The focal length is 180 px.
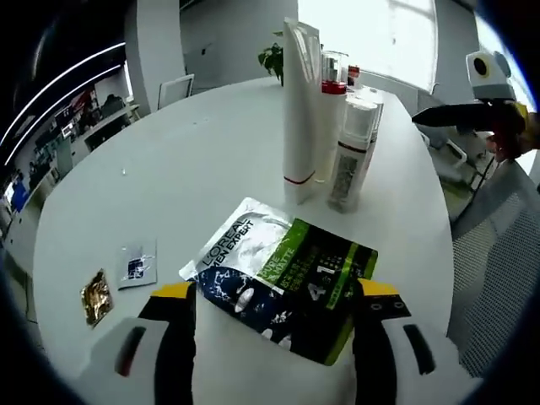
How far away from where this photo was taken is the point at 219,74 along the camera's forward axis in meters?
2.388

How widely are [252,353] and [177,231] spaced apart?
0.503 ft

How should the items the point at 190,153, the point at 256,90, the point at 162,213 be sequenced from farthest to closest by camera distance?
the point at 256,90
the point at 190,153
the point at 162,213

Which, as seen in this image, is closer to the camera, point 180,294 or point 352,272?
point 180,294

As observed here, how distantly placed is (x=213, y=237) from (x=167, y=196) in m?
0.115

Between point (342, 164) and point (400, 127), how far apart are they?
494 millimetres

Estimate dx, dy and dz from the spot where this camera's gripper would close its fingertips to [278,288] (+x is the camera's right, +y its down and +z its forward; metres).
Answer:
(0.006, 0.022, 0.014)

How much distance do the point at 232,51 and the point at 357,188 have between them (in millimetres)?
3074

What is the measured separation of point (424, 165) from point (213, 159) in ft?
1.424

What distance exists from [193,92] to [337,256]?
388.6cm

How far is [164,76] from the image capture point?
5.705 feet

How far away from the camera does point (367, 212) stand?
199 millimetres

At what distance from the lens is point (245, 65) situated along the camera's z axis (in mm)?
2134

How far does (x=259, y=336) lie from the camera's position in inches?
4.39

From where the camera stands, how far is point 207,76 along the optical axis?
2484 mm

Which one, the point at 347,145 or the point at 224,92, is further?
the point at 224,92

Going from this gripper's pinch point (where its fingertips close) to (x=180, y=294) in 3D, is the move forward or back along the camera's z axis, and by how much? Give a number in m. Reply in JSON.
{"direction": "back", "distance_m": 0.043}

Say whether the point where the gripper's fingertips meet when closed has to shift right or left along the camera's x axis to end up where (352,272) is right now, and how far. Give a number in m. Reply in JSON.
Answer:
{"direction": "right", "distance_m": 0.075}

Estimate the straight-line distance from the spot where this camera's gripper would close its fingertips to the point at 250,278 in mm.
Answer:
32

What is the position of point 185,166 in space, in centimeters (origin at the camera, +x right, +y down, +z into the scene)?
(-15.6, -6.1, 28.1)

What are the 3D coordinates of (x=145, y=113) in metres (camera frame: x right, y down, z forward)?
(-1.935, -1.327, 1.918)

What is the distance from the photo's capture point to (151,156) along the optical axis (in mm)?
325

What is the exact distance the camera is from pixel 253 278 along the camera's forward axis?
0.473 feet

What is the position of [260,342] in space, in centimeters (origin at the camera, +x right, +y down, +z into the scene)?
(-1.1, 11.1, 10.7)

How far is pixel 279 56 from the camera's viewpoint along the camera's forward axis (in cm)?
65.9

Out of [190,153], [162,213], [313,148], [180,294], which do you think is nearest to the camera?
[180,294]

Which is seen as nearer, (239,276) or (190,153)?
(239,276)
